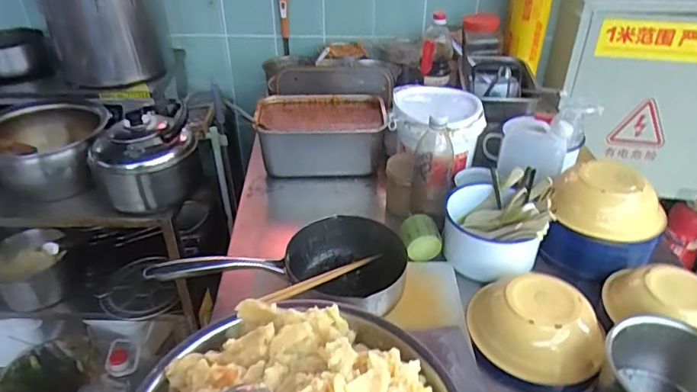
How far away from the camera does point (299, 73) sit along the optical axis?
1.067 m

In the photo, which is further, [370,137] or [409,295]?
[370,137]

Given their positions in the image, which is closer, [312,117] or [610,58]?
[312,117]

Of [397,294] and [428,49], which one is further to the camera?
[428,49]

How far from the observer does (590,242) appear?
32.53 inches

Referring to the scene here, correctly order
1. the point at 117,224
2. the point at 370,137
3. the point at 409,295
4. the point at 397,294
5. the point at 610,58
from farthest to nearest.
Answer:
the point at 610,58 → the point at 117,224 → the point at 370,137 → the point at 409,295 → the point at 397,294

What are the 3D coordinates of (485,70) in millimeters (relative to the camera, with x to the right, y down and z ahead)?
(317, -290, 1194)

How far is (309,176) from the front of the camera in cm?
108.4

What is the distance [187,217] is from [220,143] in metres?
0.342

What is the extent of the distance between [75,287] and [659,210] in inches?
51.54

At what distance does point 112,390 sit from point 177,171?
599 millimetres

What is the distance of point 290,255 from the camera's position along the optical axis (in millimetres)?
800

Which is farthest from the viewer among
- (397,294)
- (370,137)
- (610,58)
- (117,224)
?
(610,58)

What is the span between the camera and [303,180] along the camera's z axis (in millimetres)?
1088

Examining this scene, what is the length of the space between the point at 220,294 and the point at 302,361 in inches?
15.95

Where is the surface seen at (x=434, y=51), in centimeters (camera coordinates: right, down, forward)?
(19.4, -32.7, 116.8)

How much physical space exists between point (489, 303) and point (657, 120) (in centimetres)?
97.2

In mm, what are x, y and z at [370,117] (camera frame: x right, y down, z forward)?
(45, -157, 1037)

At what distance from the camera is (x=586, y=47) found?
129.1 cm

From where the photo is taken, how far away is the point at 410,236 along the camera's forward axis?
85.0 centimetres

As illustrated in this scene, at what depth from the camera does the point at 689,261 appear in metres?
1.701

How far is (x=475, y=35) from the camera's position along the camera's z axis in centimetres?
125.5

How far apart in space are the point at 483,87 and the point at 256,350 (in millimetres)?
902
